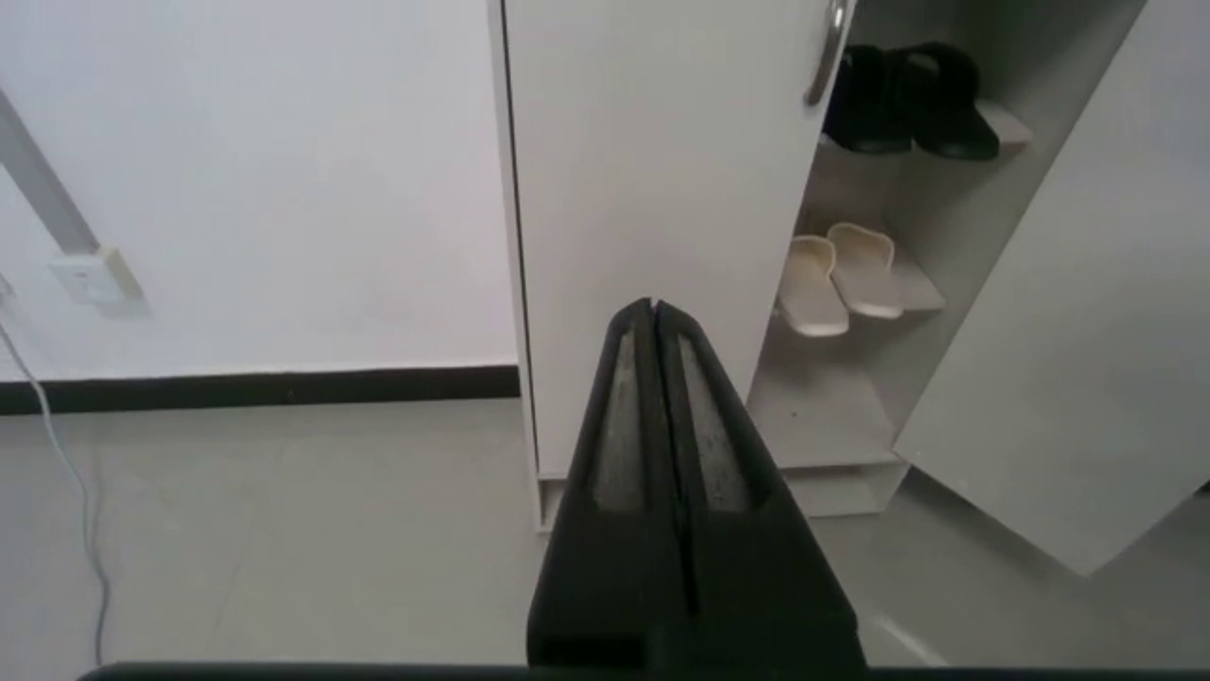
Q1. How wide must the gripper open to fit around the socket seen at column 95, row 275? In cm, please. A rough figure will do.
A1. roughly 9 cm

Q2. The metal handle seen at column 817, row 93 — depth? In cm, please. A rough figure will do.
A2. Depth: 49 cm.

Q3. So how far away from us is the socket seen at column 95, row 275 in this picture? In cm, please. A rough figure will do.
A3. Approximately 87 cm.

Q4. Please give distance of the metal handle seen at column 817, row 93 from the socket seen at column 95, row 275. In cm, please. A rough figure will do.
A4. I get 97 cm.

